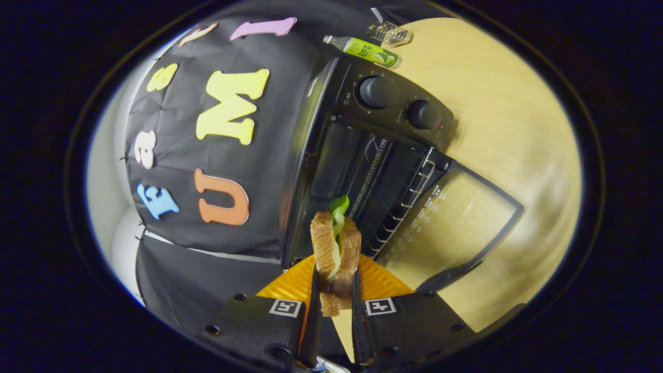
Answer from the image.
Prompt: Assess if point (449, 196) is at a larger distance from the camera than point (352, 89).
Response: yes

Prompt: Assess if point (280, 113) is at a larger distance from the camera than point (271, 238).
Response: no

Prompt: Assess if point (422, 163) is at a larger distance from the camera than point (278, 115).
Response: no

